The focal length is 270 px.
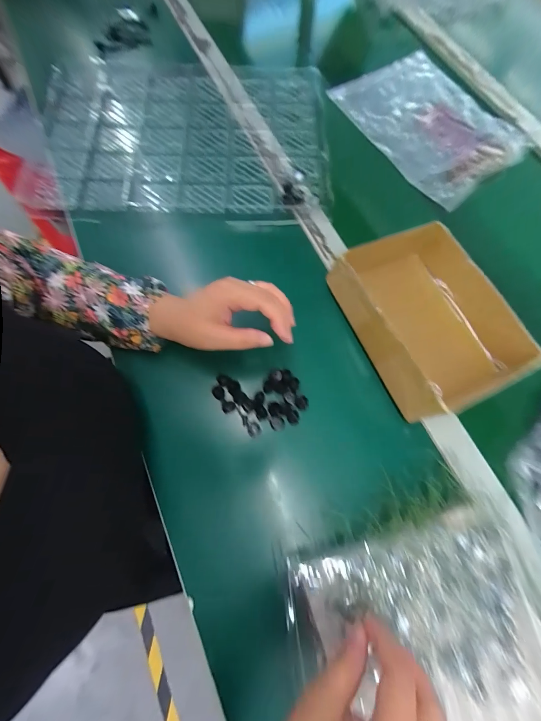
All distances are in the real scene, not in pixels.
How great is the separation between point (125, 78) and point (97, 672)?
1499mm

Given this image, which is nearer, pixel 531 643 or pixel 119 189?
pixel 531 643

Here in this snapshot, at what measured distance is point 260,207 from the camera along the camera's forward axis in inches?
15.68

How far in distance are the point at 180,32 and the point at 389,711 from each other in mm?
932

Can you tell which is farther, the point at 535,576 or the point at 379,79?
the point at 379,79

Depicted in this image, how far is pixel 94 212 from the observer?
0.40 meters

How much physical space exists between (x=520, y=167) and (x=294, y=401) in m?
0.57

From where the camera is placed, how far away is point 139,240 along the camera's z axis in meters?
0.44

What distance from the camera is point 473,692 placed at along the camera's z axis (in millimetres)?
219

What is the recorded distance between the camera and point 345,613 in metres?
0.24

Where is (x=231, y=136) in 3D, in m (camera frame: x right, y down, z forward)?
(-0.065, -0.369, 0.449)

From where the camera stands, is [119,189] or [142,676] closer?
[119,189]

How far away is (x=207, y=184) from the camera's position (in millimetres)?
416

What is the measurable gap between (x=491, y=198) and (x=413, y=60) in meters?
0.33

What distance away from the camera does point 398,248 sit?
14.27 inches

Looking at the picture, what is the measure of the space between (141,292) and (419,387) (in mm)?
293

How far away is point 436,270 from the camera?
0.36m

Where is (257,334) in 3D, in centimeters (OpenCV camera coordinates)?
(-1.2, -2.5, 25.9)

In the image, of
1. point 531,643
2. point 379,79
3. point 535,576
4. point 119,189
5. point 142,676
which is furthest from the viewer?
point 142,676

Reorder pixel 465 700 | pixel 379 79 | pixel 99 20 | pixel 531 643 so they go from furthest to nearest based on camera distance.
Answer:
1. pixel 99 20
2. pixel 379 79
3. pixel 531 643
4. pixel 465 700

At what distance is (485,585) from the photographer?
0.25 metres

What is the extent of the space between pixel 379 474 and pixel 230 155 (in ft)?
1.67

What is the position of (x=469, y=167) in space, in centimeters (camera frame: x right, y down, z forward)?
(30.3, -29.5, 41.6)
